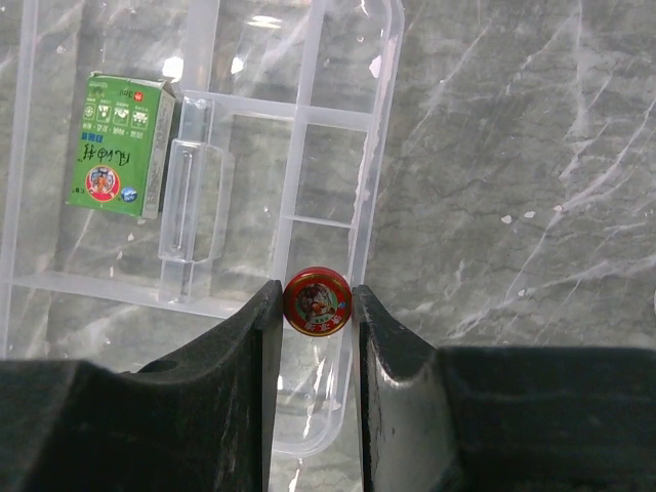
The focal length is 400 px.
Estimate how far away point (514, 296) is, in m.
0.19
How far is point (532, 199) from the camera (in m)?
0.19
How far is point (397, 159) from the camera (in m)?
0.19
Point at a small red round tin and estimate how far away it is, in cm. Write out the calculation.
Location: (318, 298)
Edges: (317, 267), (317, 336)
Size in pixels = 336 - 267 = 69 px
Physical size ~ 2.6 cm
Distance from the camera = focal length * physical size / size in pixels = 400 * 2.6 / 69 = 15.1 cm
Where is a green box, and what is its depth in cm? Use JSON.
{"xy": [115, 157], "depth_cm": 16.8}
